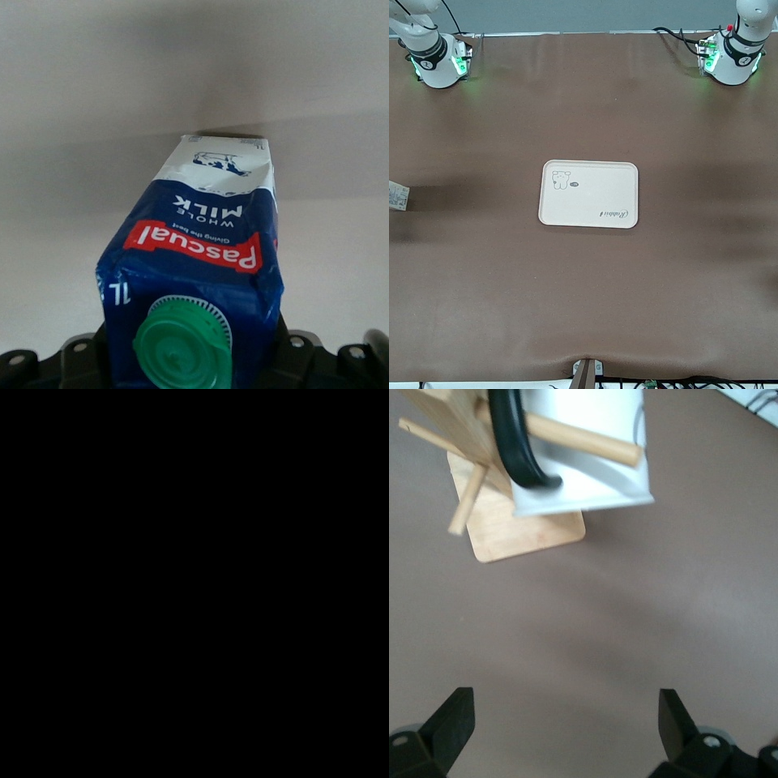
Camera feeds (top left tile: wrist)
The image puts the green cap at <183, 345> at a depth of 10.0 cm.
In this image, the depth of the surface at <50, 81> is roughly 28.3 cm.
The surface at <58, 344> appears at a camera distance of 55.3 cm.
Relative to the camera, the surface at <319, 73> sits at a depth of 23.6 cm.
